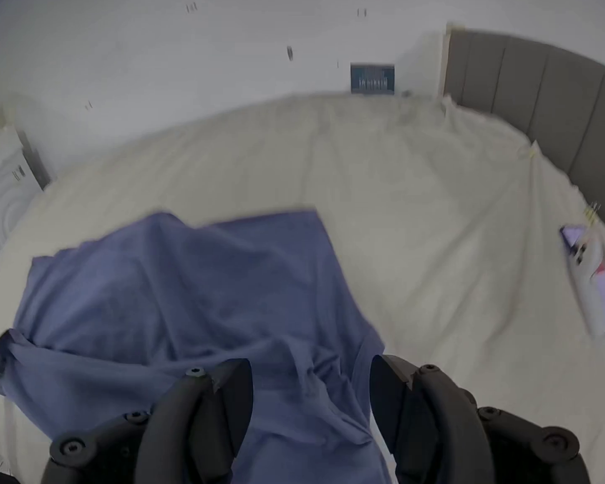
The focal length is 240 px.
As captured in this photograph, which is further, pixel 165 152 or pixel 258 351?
pixel 165 152

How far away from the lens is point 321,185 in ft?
1.07

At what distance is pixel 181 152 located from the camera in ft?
1.67

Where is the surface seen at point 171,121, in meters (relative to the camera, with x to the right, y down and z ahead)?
(-0.573, -0.530, 0.855)

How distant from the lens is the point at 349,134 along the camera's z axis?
439 mm

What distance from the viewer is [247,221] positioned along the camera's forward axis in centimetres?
27.7

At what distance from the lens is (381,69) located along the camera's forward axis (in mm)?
739

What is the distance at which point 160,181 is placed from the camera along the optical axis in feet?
1.37

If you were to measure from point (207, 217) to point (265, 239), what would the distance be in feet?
0.38

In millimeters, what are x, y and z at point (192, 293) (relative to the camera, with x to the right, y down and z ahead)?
(-107, 49, 210)

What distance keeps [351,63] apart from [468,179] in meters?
0.74

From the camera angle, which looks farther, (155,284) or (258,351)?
(155,284)

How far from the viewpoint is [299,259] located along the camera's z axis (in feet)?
0.75

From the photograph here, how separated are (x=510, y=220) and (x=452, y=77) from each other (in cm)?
71.2

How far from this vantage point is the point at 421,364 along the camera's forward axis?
0.16 meters

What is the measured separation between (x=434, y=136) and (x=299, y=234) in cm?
37.6

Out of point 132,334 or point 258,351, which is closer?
point 258,351

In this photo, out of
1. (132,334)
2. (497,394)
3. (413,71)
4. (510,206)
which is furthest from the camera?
(413,71)

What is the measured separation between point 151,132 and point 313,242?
106.8cm

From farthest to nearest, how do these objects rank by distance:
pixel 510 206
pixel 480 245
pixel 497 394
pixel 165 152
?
pixel 165 152 → pixel 510 206 → pixel 480 245 → pixel 497 394

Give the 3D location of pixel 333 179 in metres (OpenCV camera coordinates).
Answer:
(0.044, -0.091, 0.332)

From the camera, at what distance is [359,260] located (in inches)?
9.13

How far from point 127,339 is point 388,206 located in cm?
33.5
